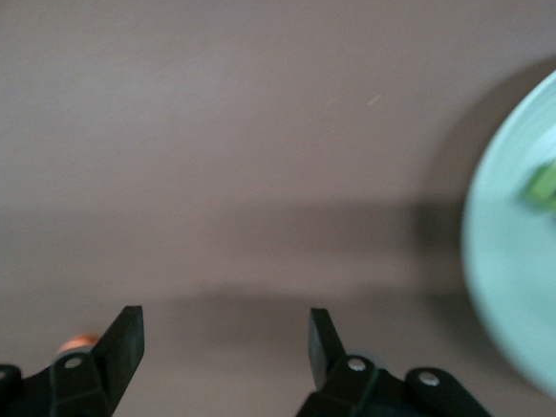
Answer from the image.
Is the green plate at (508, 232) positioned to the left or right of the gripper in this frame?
right
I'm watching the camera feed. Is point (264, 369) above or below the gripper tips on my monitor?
below
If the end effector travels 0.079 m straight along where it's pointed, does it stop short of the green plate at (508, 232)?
nope
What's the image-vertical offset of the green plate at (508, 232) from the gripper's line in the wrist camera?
up by 0.031 m
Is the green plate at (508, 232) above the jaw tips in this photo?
yep
